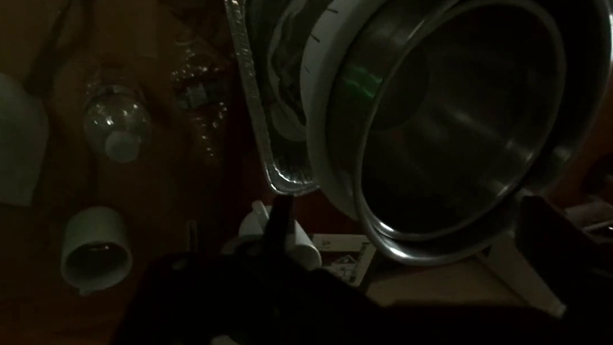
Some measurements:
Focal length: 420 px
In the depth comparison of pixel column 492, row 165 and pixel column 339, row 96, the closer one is pixel column 339, row 96.
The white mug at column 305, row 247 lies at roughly 50 cm from the camera.
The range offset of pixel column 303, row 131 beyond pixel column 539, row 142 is 9 cm.
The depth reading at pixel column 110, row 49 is 53 cm.
